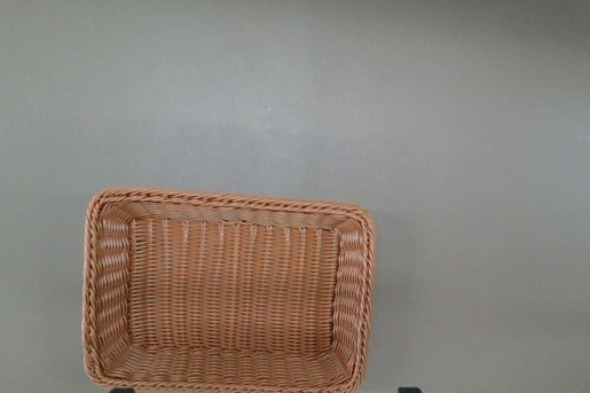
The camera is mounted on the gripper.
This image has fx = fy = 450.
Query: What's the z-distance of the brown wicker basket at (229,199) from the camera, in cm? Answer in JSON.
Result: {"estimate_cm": 52.9}
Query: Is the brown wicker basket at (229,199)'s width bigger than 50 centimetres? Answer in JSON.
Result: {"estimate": false}
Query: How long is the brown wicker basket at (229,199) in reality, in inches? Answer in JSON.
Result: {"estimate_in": 13.5}
